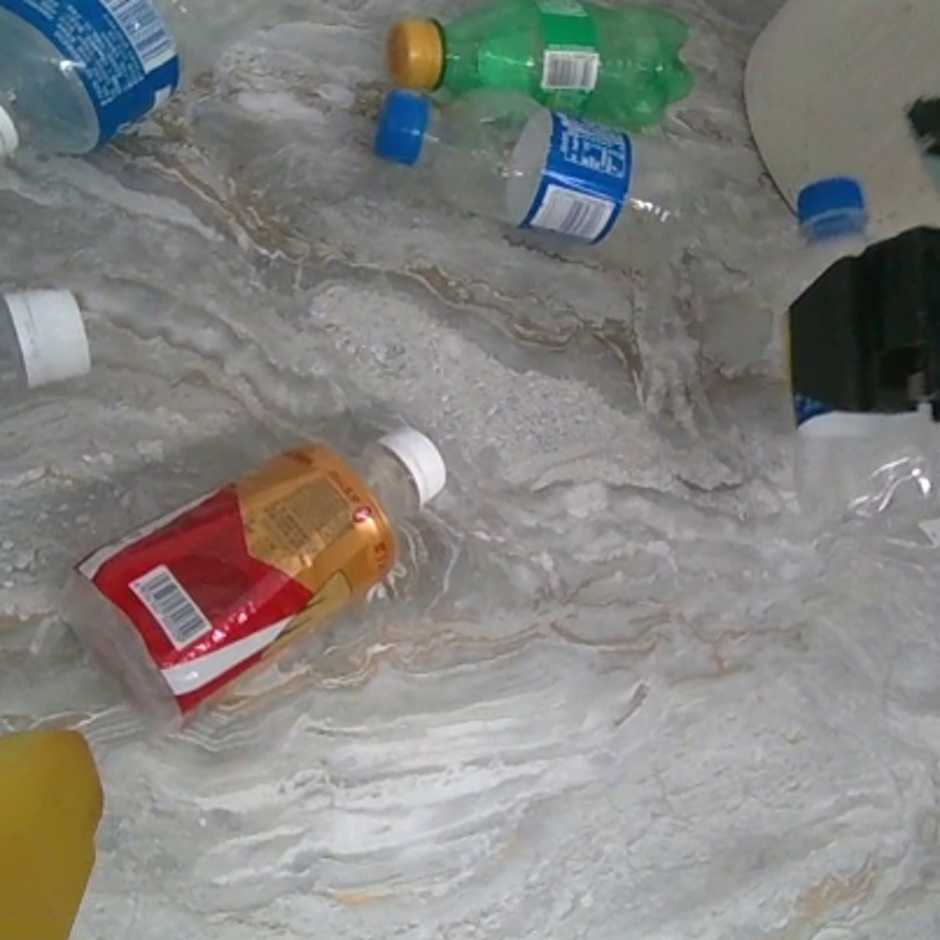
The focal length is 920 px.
Input: To center the green bottle seen at x=598, y=61 on the gripper's axis, what sideways and vertical motion is required? Answer in cm.
Output: right 2.3 cm and up 4.4 cm
Input: Looking at this photo, what's the depth of the green bottle seen at x=598, y=61? Answer in cm.
Output: 44.5 cm
